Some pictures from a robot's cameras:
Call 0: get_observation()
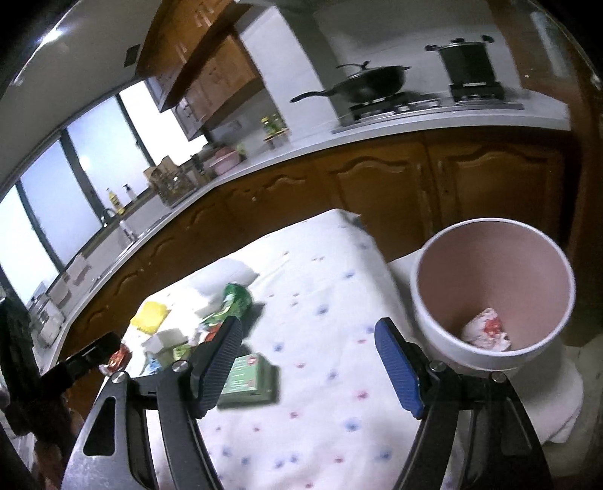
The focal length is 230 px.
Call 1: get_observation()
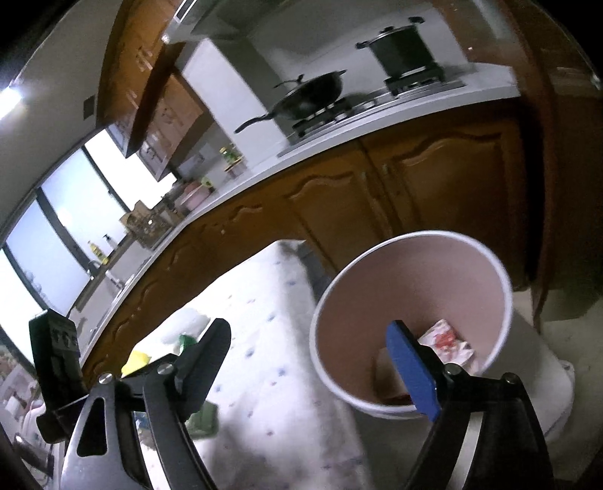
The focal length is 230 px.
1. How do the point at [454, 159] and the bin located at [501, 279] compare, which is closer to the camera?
bin located at [501, 279]
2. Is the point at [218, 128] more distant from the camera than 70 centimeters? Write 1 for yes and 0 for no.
1
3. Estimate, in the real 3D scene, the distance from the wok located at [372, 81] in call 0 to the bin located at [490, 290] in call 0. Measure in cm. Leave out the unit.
83.1
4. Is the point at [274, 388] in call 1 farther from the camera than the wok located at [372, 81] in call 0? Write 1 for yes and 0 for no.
0
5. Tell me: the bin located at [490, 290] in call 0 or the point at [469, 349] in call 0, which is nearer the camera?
point at [469, 349] in call 0
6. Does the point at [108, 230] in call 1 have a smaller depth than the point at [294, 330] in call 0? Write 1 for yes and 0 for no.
0
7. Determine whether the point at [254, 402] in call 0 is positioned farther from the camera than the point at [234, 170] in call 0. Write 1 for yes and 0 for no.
0
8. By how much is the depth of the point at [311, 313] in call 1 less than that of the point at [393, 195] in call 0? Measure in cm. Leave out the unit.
41.6
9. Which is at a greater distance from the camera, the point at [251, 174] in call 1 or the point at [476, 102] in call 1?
point at [251, 174] in call 1
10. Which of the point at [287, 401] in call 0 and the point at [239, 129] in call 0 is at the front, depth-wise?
point at [287, 401] in call 0
